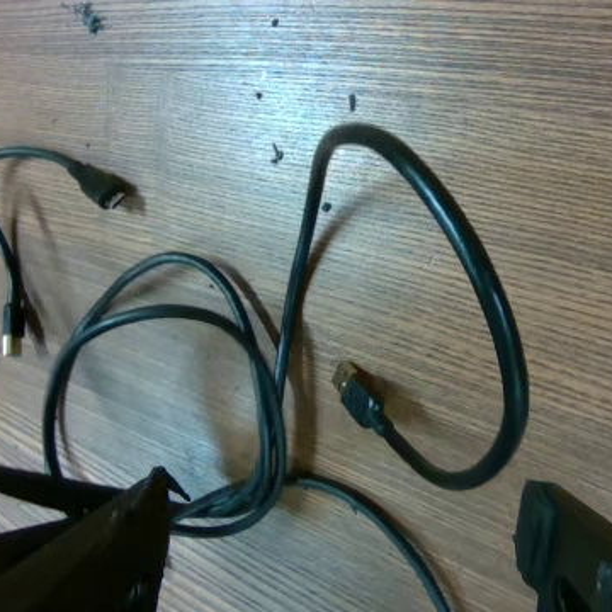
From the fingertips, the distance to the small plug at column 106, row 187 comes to 24 cm.
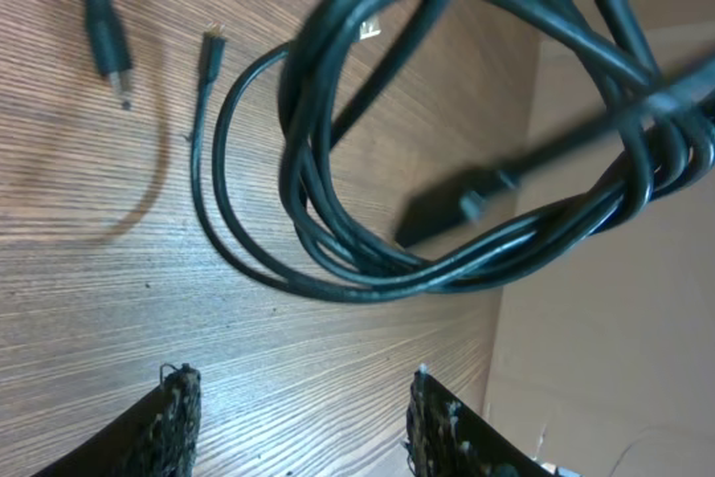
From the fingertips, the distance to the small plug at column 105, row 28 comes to 19 cm.
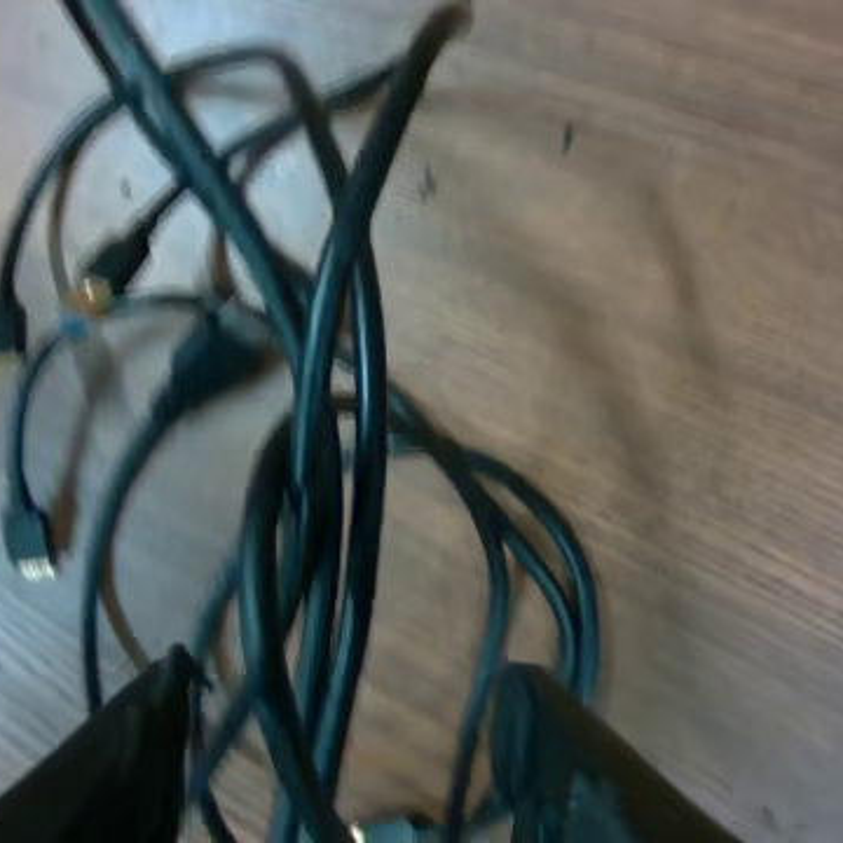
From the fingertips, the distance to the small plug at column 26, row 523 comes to 21 cm.
